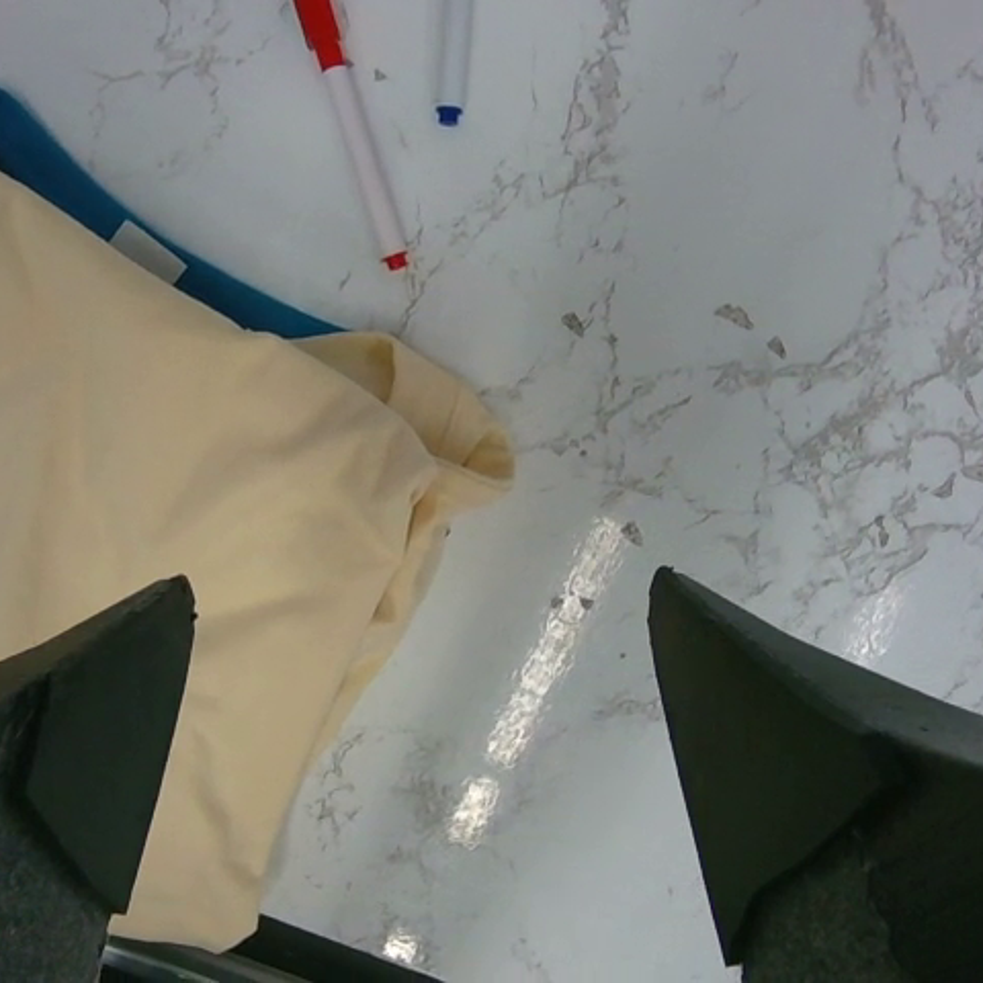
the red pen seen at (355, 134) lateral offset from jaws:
2 cm left
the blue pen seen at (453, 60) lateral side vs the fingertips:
right
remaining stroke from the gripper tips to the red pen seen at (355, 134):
20 cm
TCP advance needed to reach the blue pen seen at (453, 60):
21 cm
